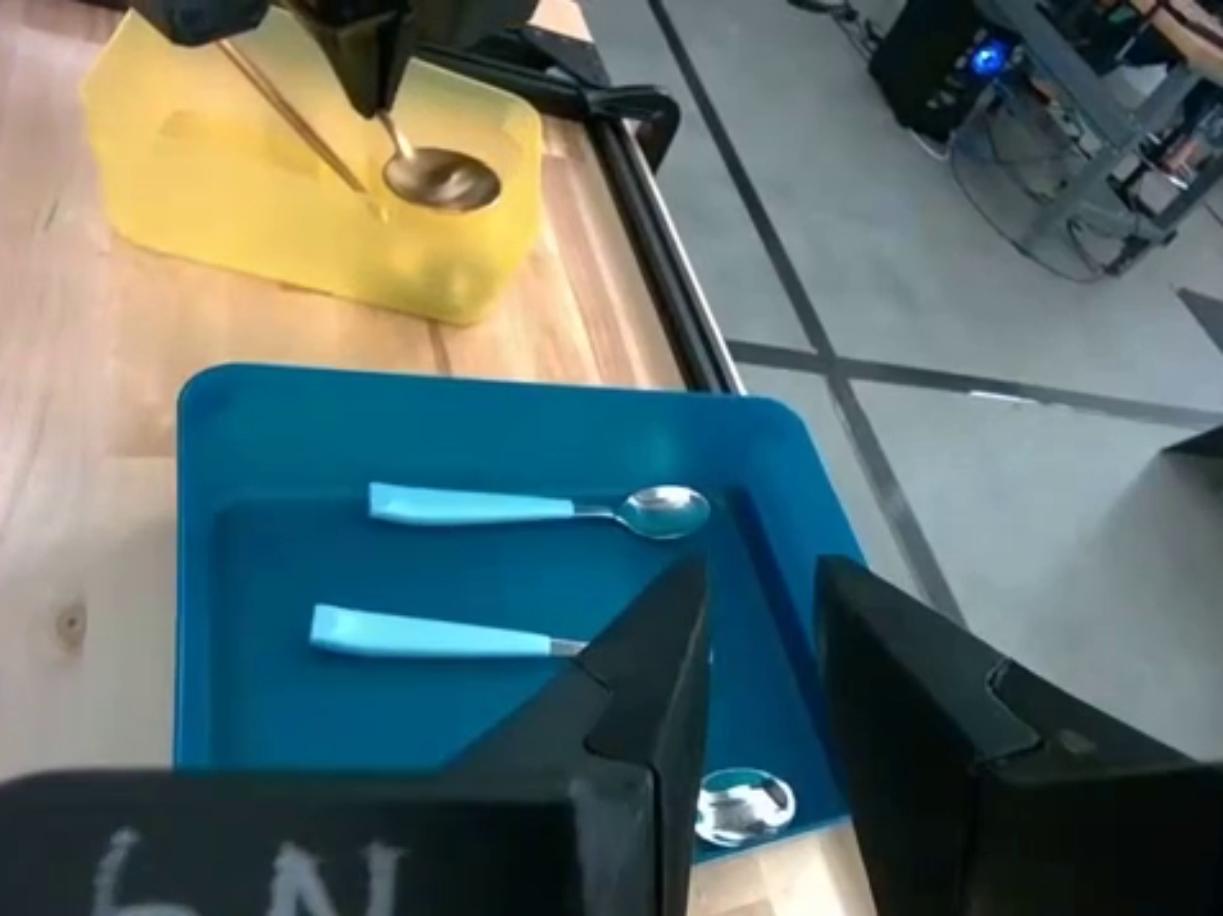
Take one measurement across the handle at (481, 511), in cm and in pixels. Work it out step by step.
True size ≈ 7.9 cm
Endpoints: (371, 502), (558, 518)
Size in pixels = √((558 − 371)² + (518 − 502)²) = 188 px
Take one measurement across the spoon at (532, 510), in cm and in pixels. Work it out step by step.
True size ≈ 15.2 cm
Endpoints: (370, 509), (708, 512)
Size in pixels = √((708 − 370)² + (512 − 509)²) = 338 px
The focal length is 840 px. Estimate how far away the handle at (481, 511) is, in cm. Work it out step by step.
Depth = focal length × true size ÷ size in pixels = 840 × 7.9 ÷ 188 = 35.3 cm
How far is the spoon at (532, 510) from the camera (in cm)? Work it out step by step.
Depth = focal length × true size ÷ size in pixels = 840 × 15.2 ÷ 338 = 37.8 cm
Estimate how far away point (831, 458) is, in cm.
186.5
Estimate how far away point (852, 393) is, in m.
2.044
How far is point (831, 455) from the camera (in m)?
1.871
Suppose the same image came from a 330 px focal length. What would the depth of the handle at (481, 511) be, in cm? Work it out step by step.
Depth = focal length × true size ÷ size in pixels = 330 × 7.9 ÷ 188 = 13.9 cm
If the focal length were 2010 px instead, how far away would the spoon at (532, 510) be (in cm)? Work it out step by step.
Depth = focal length × true size ÷ size in pixels = 2010 × 15.2 ÷ 338 = 90.4 cm
